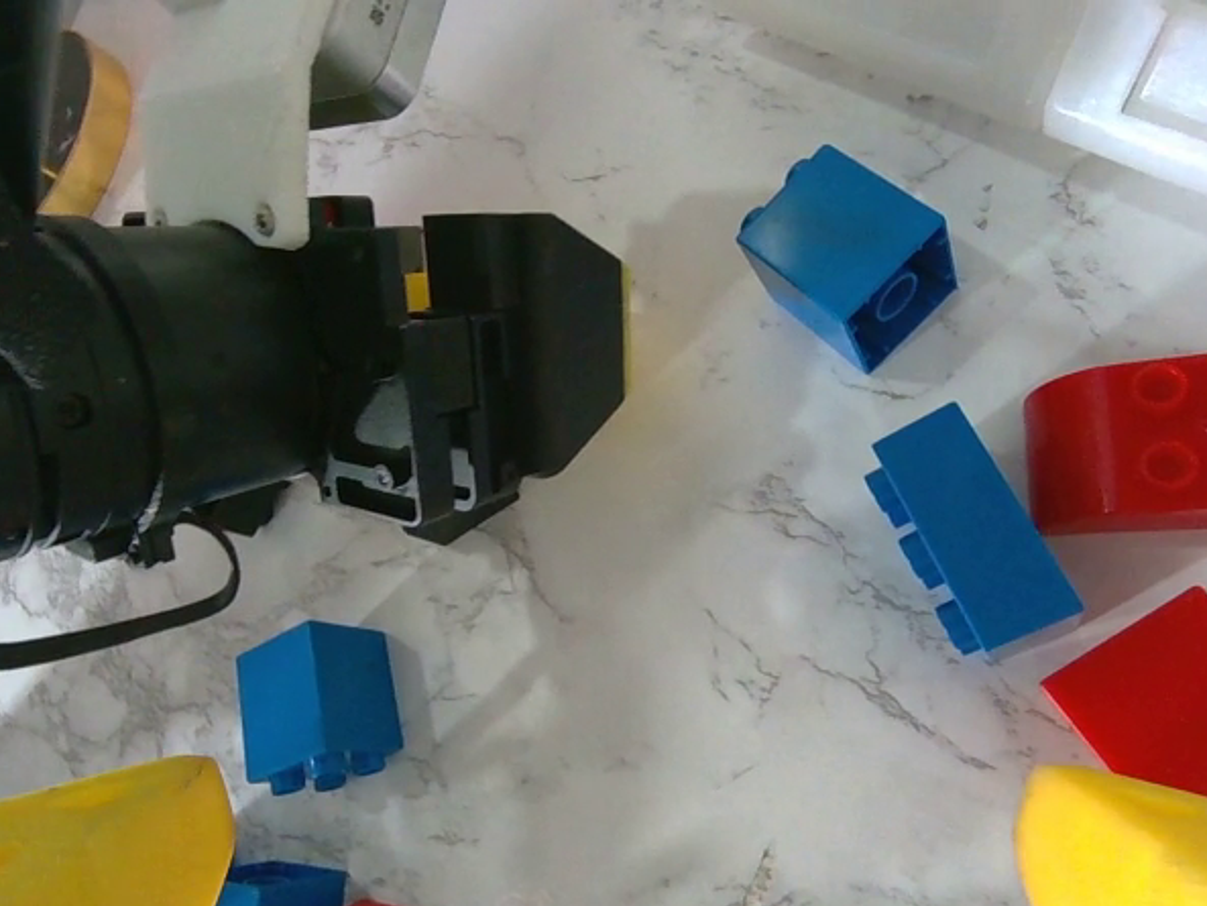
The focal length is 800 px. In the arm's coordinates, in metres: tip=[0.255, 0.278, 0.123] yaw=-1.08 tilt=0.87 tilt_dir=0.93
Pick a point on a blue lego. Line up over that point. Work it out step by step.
Blue lego: pixel (847, 249)
Spot straight below the gripper: (839, 789)
Offset right in the image ≈ 0.020 m
Offset up in the image ≈ 0.116 m
Image right, in the arm's axes = (cos(yaw), sin(yaw)) = (cos(-1.08), sin(-1.08)) = (0.471, -0.882)
Image up, in the arm's axes = (-sin(yaw), cos(yaw)) = (0.882, 0.471)
Move = offset right * image right + offset up * image up = 0.020 * (0.471, -0.882) + 0.116 * (0.882, 0.471) = (0.112, 0.037) m
New position = tip + move = (0.255, 0.278) + (0.112, 0.037) = (0.367, 0.315) m
Length of the move = sqrt(0.112^2 + 0.037^2) = 0.118 m
Lined up to begin with (within 0.02 m)? 0.118 >= 0.02, so no
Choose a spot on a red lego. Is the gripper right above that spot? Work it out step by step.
Red lego: pixel (1169, 701)
Spot straight below the gripper: (839, 789)
Offset right in the image ≈ 0.064 m
Offset up in the image ≈ 0.014 m
Image right, in the arm's axes = (cos(yaw), sin(yaw)) = (cos(-1.08), sin(-1.08)) = (0.471, -0.882)
Image up, in the arm's axes = (-sin(yaw), cos(yaw)) = (0.882, 0.471)
Move = offset right * image right + offset up * image up = 0.064 * (0.471, -0.882) + 0.014 * (0.882, 0.471) = (0.042, -0.050) m
New position = tip + move = (0.255, 0.278) + (0.042, -0.050) = (0.297, 0.228) m
Length of the move = sqrt(0.042^2 + (-0.050)^2) = 0.065 m
Lined up (within 0.02 m)? 0.065 >= 0.02, so no
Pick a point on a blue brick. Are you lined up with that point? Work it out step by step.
Blue brick: pixel (318, 697)
Spot straight below the gripper: (839, 789)
Offset right in the image ≈ -0.133 m
Offset up in the image ≈ 0.022 m
Image right, in the arm's axes = (cos(yaw), sin(yaw)) = (cos(-1.08), sin(-1.08)) = (0.471, -0.882)
Image up, in the arm's axes = (-sin(yaw), cos(yaw)) = (0.882, 0.471)
Move = offset right * image right + offset up * image up = -0.133 * (0.471, -0.882) + 0.022 * (0.882, 0.471) = (-0.043, 0.128) m
New position = tip + move = (0.255, 0.278) + (-0.043, 0.128) = (0.212, 0.406) m
Length of the move = sqrt((-0.043)^2 + 0.128^2) = 0.135 m
Lined up (within 0.02 m)? 0.135 >= 0.02, so no
